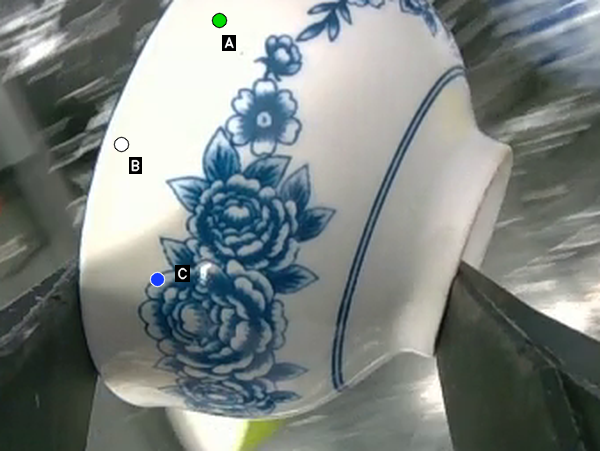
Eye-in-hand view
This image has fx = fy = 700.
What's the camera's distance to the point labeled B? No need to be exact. 11 cm.
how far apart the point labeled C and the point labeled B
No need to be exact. 2 cm.
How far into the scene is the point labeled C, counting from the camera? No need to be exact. 11 cm.
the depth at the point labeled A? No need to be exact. 11 cm.
